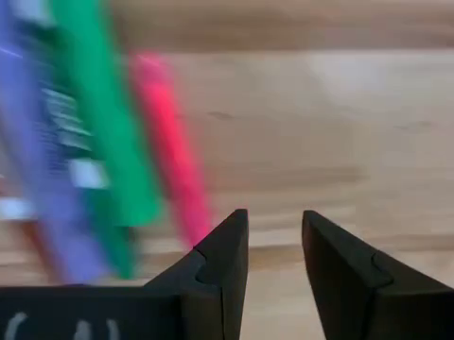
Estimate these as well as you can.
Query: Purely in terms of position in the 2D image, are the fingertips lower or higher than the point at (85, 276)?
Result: Higher
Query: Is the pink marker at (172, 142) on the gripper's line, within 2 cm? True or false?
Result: False
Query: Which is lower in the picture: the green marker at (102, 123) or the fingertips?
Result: The fingertips
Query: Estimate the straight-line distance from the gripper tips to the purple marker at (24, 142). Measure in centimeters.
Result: Around 9.7 cm
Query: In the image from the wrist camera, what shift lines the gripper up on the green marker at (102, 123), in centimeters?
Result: Left: 6.4 cm; up: 3.5 cm
